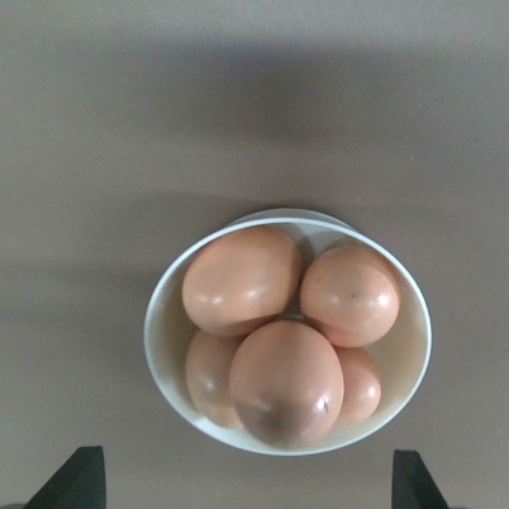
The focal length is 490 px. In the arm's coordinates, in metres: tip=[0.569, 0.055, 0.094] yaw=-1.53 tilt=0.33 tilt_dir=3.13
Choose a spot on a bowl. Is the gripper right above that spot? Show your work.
Bowl: pixel (160, 357)
Where the gripper would land: (257, 423)
Offset right in the picture ≈ -0.045 m
Offset up in the picture ≈ 0.004 m
Picture right, in the arm's axes = (cos(yaw), sin(yaw)) = (cos(-1.53), sin(-1.53)) = (0.041, -0.999)
Picture up, in the arm's axes = (-sin(yaw), cos(yaw)) = (0.999, 0.041)
Move = offset right × picture right + offset up × picture up = -0.045 × (0.041, -0.999) + 0.004 × (0.999, 0.041) = (0.002, 0.045) m
New position = tip + move = (0.569, 0.055) + (0.002, 0.045) = (0.571, 0.100) m
Length of the move = √(0.002² + 0.045²) = 0.045 m
Lined up (within 0.02 m)? 0.045 ≥ 0.02, so no
